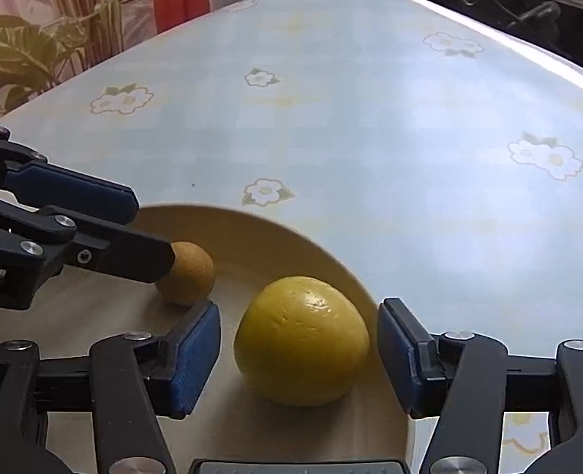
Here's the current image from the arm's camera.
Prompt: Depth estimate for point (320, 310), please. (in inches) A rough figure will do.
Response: 7

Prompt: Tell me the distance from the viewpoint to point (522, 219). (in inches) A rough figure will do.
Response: 10

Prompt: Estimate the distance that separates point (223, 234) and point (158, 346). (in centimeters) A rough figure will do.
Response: 14

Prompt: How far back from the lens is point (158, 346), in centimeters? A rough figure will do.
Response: 11

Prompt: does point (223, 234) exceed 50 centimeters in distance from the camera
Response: no

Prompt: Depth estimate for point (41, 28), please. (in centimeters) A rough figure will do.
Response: 64

